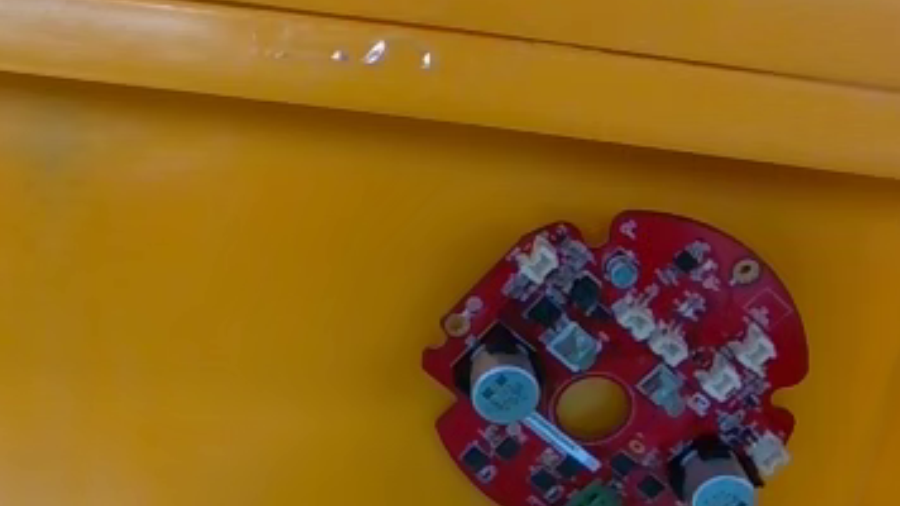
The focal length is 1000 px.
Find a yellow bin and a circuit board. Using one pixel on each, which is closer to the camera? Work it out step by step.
Yellow bin: pixel (115, 59), depth ≈ 17.0 cm
Circuit board: pixel (693, 335), depth ≈ 24.1 cm
Depths: 17.0 < 24.1
Closer: yellow bin
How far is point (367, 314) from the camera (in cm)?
25.3
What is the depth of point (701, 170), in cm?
24.2
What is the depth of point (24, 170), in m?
0.239
